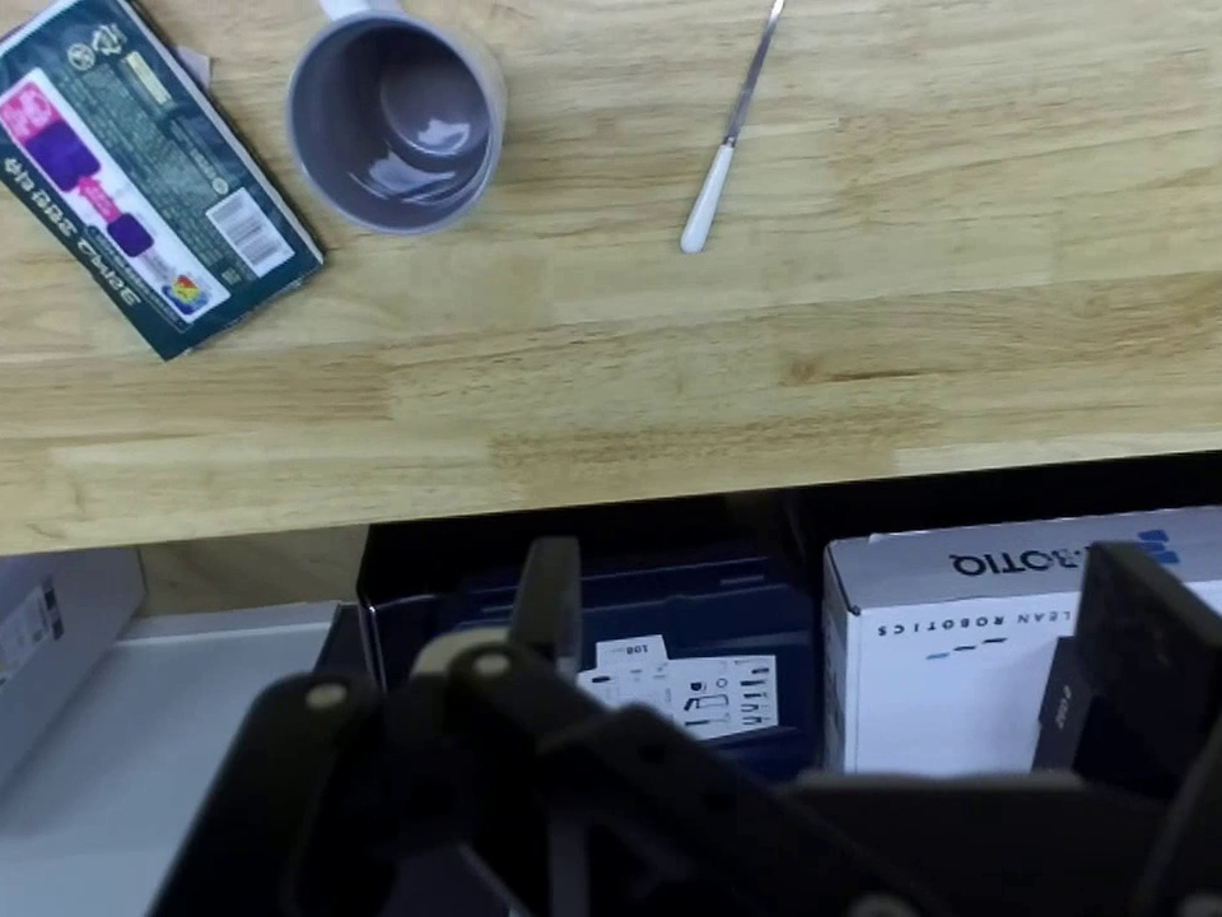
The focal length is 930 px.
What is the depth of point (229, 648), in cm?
137.5
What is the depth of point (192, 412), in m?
0.558
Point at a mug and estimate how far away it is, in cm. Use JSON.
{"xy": [397, 93], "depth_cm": 47.6}
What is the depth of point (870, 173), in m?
0.514
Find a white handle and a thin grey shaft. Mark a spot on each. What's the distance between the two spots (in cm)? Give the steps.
White handle: at (698, 224), depth ≈ 51.5 cm
Thin grey shaft: at (742, 103), depth ≈ 49.2 cm
Offset across the image ≈ 6.2 cm
Depth offset = 51.5 − 49.2 = 2.3 cm
Total distance = √(offset across the image² + depth offset²) = √(6.2² + 2.3²) = 6.6 cm
